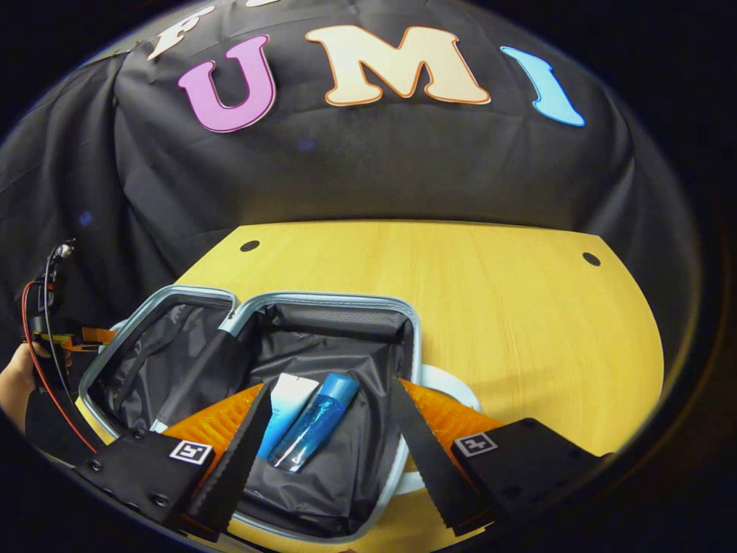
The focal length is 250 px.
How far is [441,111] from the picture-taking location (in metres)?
0.422

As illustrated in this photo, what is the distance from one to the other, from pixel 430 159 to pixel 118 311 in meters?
1.116

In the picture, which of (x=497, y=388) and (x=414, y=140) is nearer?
(x=497, y=388)

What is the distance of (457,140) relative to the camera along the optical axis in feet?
1.515

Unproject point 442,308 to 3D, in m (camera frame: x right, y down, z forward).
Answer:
(0.119, 0.056, 0.378)

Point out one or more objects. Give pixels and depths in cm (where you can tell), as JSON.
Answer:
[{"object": "white-and-blue tube", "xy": [286, 407], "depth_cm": 22.8}, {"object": "soft fabric-lined suitcase", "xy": [328, 492]}, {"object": "wood-grain table", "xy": [489, 307], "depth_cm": 36.9}, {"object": "glossy blue bottle", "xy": [315, 422], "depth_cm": 20.9}, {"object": "pale-blue-edged suitcase", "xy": [328, 302], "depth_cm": 29.2}]

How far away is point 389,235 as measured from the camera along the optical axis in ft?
1.874

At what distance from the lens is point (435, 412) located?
10.0 cm

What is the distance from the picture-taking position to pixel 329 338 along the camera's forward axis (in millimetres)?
316

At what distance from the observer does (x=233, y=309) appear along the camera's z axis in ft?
0.929

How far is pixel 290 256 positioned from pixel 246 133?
383 millimetres

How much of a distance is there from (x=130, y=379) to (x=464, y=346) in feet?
1.675

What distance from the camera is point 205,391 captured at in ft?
0.653

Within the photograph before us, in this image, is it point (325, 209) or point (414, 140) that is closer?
point (414, 140)

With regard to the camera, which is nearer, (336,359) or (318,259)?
(336,359)

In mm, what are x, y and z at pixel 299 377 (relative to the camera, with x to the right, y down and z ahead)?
(-82, 142, 272)

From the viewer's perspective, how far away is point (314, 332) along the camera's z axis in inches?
12.41

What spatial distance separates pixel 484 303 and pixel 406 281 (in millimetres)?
144
